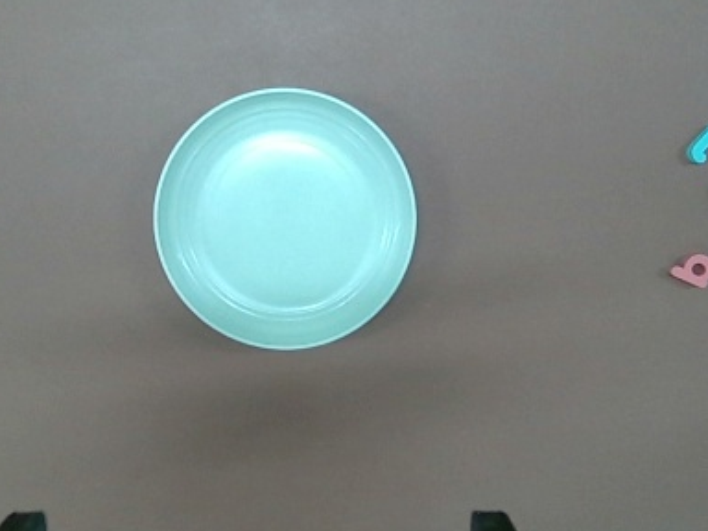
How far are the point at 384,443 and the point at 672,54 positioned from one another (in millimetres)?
383

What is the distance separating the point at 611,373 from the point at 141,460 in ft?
1.299

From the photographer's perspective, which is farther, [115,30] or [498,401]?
[498,401]

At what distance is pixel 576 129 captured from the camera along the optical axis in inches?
22.35

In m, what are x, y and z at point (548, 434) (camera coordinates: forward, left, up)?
(0.609, -0.161, -0.141)

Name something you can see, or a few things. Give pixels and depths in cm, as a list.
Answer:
- green plate (284,220): 55.7 cm

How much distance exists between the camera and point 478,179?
56.8cm

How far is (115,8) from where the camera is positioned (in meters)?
0.524

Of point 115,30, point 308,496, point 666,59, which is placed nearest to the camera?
point 115,30

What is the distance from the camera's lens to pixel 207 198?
1.798ft

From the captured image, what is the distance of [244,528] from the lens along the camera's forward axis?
60.2 centimetres

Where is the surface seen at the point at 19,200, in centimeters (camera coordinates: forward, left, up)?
(54.2, 26.3, 5.1)

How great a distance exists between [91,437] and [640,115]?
0.512 metres

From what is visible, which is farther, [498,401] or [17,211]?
[498,401]

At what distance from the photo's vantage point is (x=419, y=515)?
2.008 feet

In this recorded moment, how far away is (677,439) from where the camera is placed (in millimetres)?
618

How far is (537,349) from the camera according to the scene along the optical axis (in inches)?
23.45

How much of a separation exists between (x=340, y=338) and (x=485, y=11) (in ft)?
0.894
